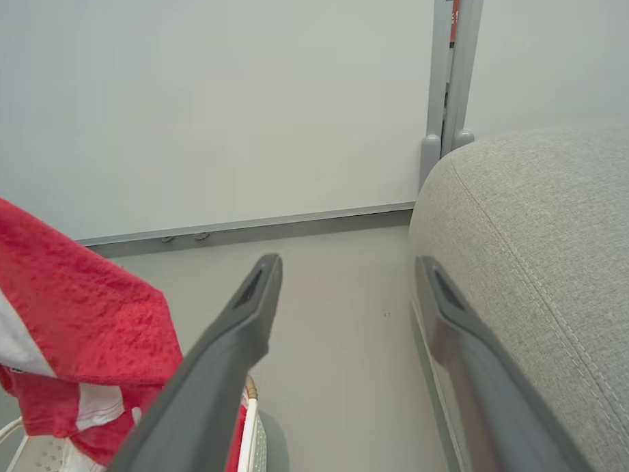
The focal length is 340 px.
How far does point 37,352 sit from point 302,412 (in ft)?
1.239

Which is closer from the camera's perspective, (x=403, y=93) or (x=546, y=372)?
(x=546, y=372)

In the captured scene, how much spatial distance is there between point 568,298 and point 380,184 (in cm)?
55.6

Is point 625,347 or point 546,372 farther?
point 546,372

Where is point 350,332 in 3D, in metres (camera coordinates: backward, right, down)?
(-0.619, 0.067, 0.179)

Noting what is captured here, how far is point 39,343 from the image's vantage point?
0.254 meters

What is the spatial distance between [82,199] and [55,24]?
35.2 cm

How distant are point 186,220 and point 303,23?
1.633 feet

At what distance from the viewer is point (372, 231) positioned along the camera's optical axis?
0.834 m

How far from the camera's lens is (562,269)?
0.239m

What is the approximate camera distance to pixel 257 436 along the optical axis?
0.372 metres

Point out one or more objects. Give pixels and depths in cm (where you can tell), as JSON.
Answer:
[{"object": "seat", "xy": [617, 266], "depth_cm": 21.9}, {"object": "lifted garment", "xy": [37, 300]}]

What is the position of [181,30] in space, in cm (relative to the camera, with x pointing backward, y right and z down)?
(-57.3, -22.3, -34.6)

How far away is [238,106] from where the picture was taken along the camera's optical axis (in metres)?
0.650

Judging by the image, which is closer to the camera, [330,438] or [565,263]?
[565,263]

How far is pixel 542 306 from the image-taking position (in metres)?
0.233

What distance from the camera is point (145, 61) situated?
23.68 inches

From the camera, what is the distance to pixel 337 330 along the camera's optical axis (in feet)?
2.061
